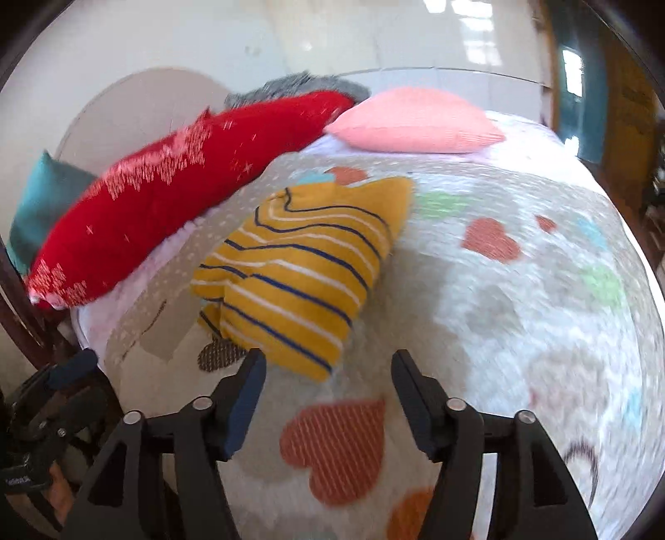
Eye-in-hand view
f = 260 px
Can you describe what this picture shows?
A gripper is held over a bed with a heart-patterned cover, where a yellow striped cloth lies folded near a red pillow, a pink pillow and a teal cushion.
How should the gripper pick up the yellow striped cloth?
Pinch an edge gently and lift slowly.
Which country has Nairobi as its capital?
Kenya
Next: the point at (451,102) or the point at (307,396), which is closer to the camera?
The point at (307,396)
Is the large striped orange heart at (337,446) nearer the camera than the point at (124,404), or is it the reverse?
The large striped orange heart at (337,446)
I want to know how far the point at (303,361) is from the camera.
8.4 in
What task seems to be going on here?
It looks like fabric is being folded or tidied on a bed.
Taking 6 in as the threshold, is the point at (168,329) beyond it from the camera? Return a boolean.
True
